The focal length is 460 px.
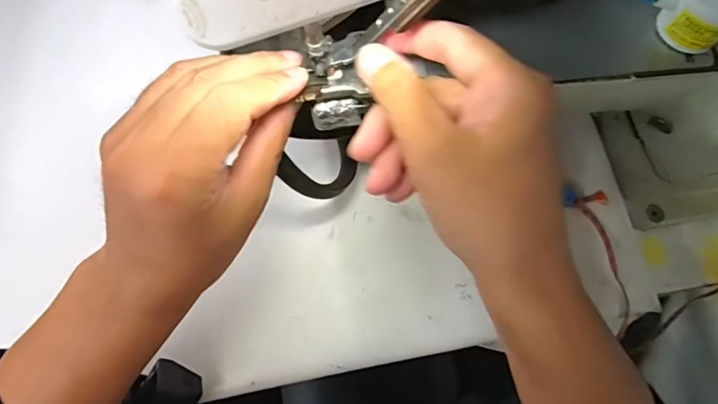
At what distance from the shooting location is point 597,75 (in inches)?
9.70

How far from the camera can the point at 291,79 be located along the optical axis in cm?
22.8

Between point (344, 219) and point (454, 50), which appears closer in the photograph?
point (454, 50)

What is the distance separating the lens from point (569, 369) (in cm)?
18.7

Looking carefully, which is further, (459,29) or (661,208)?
(661,208)

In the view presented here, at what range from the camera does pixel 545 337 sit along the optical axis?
0.607 feet

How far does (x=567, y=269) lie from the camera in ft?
0.645

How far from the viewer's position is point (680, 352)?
0.593 meters

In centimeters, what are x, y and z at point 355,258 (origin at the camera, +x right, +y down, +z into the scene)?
(-0.2, 4.3, 35.5)

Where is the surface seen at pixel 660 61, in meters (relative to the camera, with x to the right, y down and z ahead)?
(0.174, -0.081, 0.245)

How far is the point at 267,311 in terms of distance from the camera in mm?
348

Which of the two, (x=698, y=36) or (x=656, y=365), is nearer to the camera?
(x=698, y=36)

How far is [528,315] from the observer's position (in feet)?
0.609

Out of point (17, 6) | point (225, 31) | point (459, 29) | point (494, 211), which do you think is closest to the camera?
point (225, 31)

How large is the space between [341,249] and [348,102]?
140 millimetres

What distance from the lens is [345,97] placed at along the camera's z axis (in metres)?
0.247

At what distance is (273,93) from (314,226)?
0.162m

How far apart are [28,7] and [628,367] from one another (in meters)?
0.553

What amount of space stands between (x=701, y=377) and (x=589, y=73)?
53.5 cm

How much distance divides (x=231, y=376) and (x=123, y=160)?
192 millimetres

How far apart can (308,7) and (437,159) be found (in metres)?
0.080

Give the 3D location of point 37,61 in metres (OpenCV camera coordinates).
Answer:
(-0.277, -0.123, 0.423)

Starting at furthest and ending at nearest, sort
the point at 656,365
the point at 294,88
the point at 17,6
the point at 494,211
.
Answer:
the point at 656,365 > the point at 17,6 > the point at 294,88 > the point at 494,211
